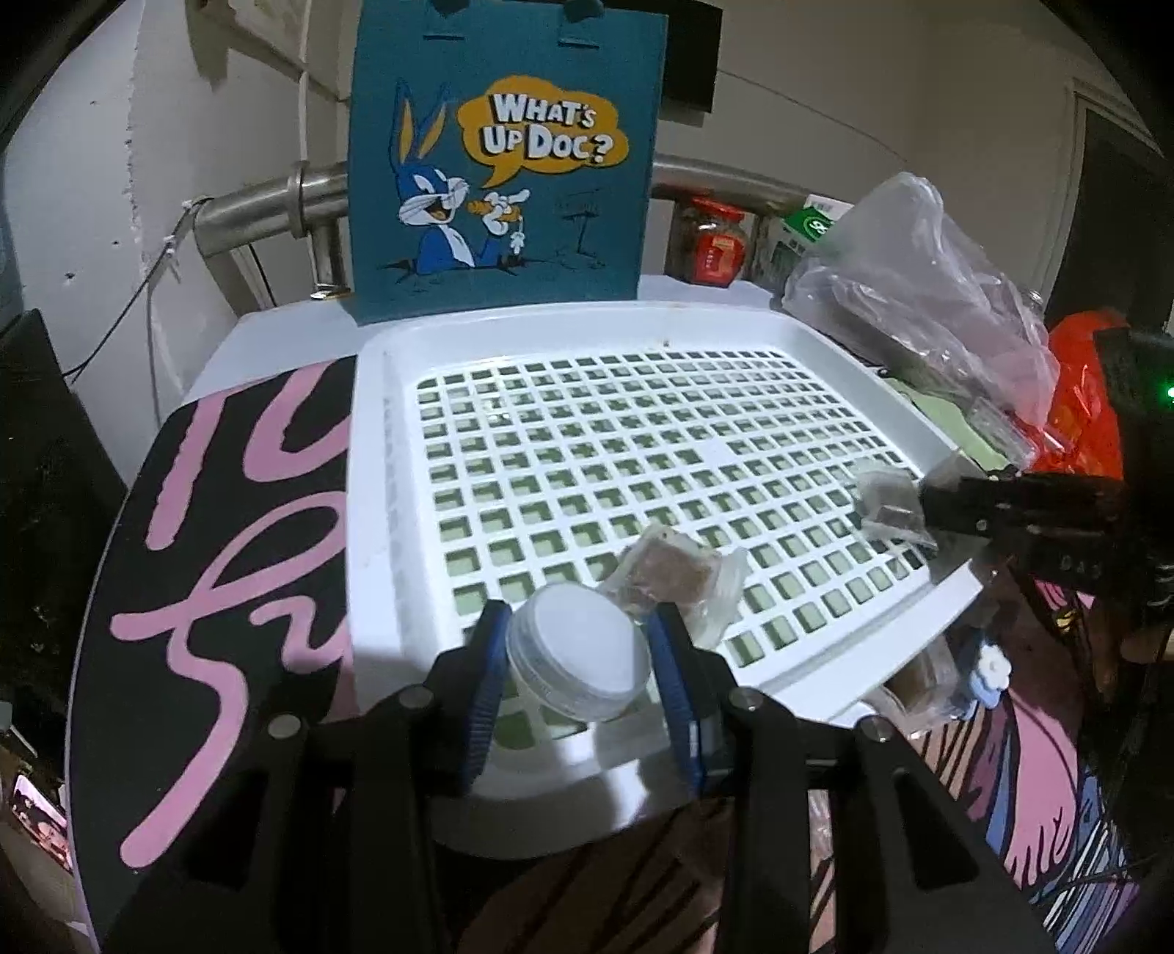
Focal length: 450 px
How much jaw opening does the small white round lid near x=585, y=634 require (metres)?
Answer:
0.037 metres
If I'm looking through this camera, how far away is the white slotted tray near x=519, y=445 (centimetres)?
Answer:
19.4 centimetres
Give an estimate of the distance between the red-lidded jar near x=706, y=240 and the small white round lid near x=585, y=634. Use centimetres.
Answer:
44.6 centimetres
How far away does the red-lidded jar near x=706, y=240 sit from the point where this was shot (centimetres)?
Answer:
41.0 centimetres
